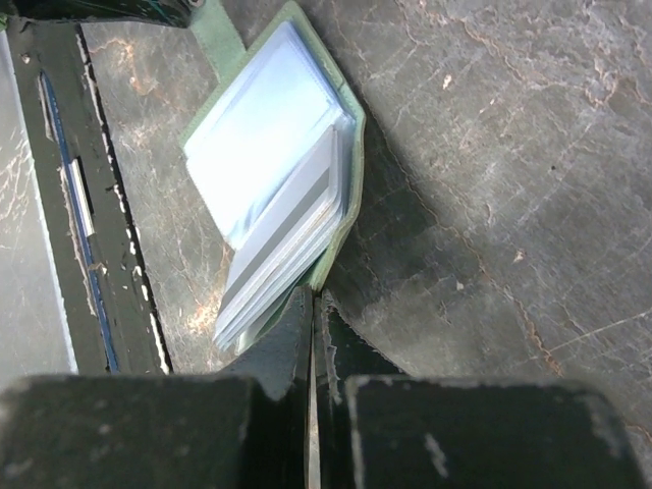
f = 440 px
how far is the spot at pixel (x=481, y=297) from the spot at pixel (x=628, y=299) in real life
0.045 metres.
Camera-to-spot at pixel (x=498, y=37) range?
0.161 metres.
Find the depth of the spot at pixel (x=29, y=169).
0.408 metres.
Give me the direct distance from the spot at pixel (x=328, y=115) to the spot at pixel (x=53, y=48).
0.326 metres.
Need depth of the spot at pixel (x=53, y=48) from the camera.
0.381 metres.
